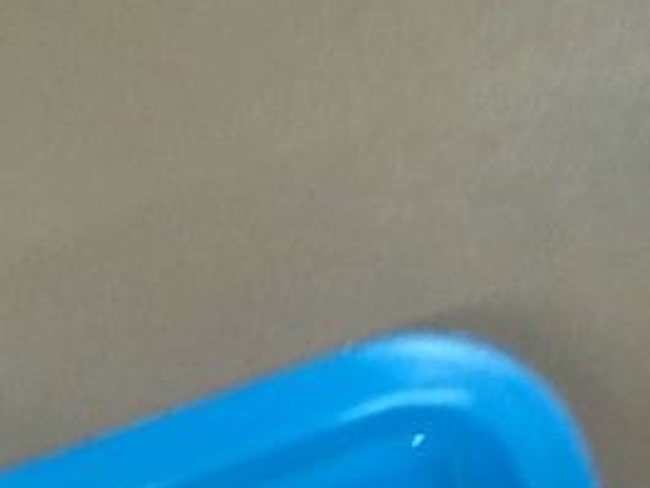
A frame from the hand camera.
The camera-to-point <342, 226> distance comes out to 22.2 centimeters.
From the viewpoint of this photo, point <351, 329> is 22.0 centimeters away.
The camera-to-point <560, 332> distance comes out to 22.1 centimeters.
